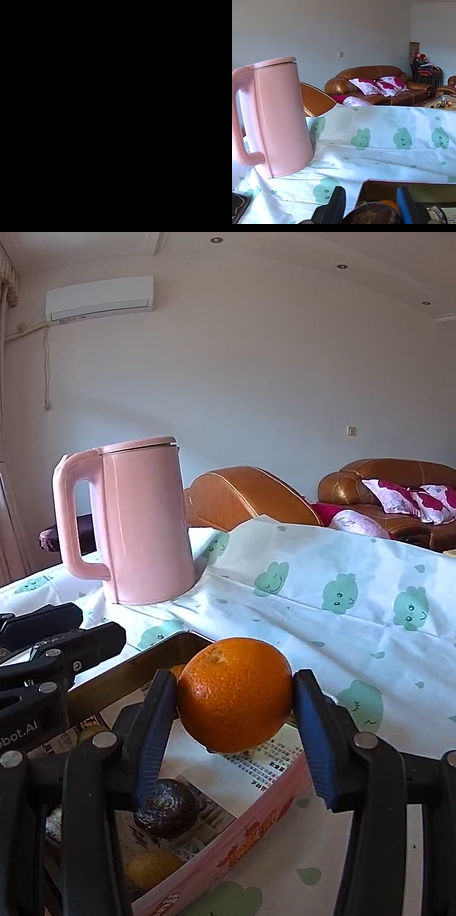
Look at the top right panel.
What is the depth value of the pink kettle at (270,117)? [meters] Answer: Its depth is about 0.291 meters.
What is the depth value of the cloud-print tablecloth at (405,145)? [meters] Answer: Its depth is about 0.372 meters.
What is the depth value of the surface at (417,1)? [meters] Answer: Its depth is about 3.861 meters.
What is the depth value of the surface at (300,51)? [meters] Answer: Its depth is about 2.463 meters.
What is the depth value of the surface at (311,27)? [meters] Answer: Its depth is about 2.503 meters.
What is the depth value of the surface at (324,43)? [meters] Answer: Its depth is about 2.711 meters.
